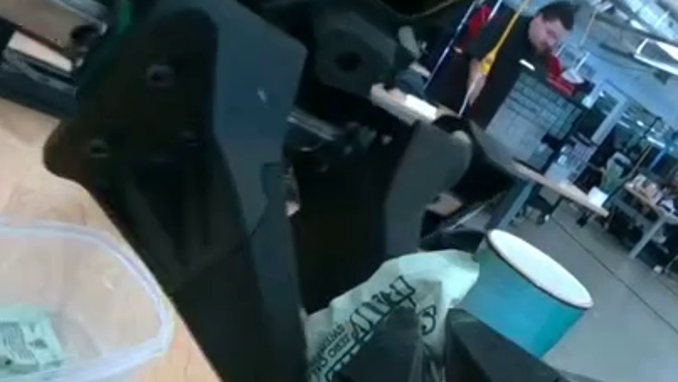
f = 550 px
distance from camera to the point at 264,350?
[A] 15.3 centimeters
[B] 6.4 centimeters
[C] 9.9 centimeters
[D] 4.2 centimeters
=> C
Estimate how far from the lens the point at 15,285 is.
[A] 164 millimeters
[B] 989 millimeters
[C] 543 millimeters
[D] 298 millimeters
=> D
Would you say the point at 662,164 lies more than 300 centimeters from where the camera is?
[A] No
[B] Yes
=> B
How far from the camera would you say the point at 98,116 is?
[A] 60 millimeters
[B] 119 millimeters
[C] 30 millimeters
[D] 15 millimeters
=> B
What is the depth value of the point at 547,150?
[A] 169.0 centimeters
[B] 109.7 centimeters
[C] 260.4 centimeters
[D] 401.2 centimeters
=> C
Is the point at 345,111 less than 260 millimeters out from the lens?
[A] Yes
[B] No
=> A
